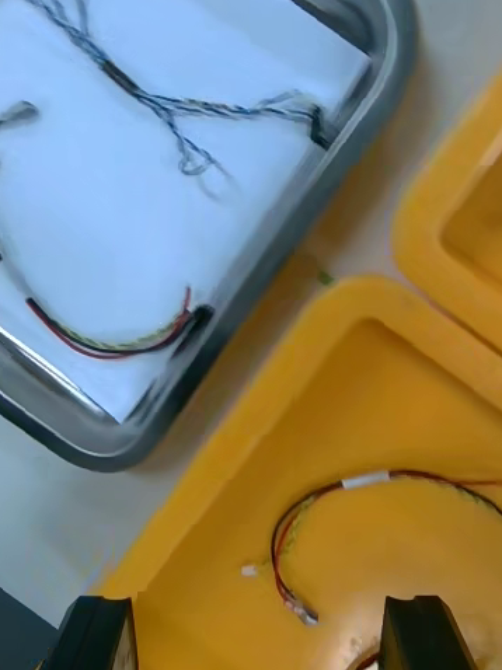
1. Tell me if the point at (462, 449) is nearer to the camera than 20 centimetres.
No.
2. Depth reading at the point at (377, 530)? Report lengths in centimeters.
The depth is 28.6 centimetres.
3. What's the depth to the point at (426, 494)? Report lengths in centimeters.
Estimated at 27.6 centimetres.
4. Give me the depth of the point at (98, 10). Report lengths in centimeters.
I'd estimate 25.0 centimetres.
